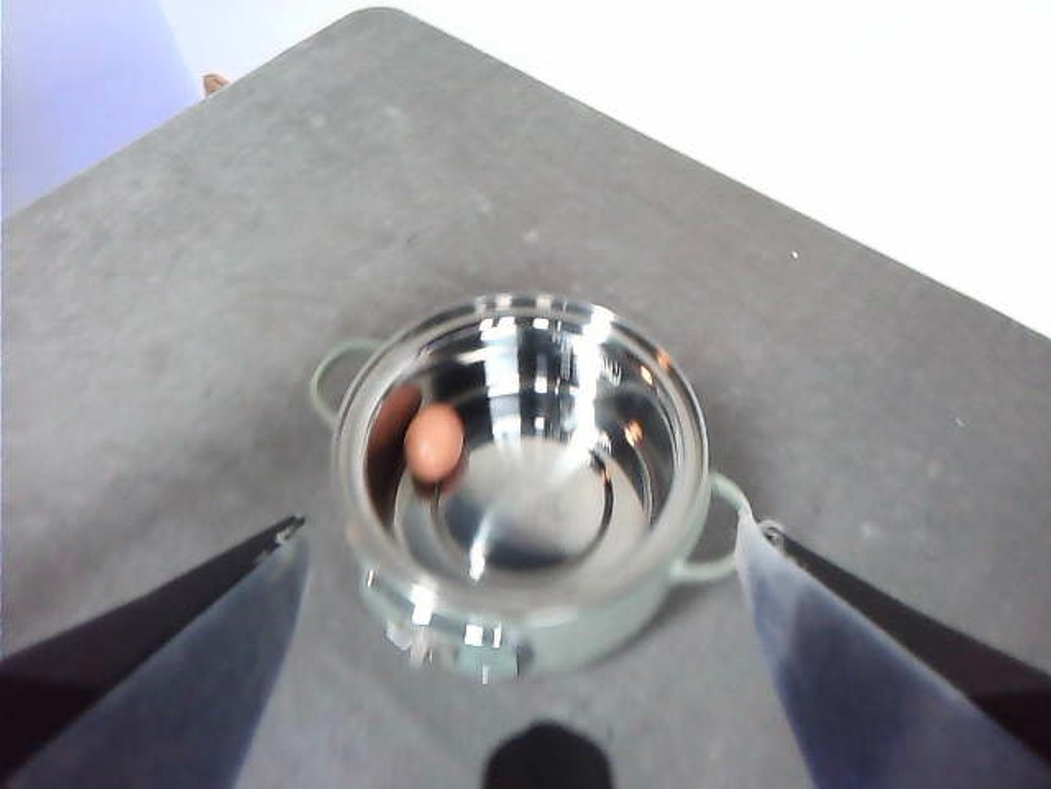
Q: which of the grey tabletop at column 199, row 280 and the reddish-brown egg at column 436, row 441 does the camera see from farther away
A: The grey tabletop.
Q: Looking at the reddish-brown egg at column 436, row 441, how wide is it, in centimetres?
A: Around 4.1 centimetres.
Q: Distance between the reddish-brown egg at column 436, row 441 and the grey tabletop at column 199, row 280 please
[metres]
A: Around 0.342 metres.
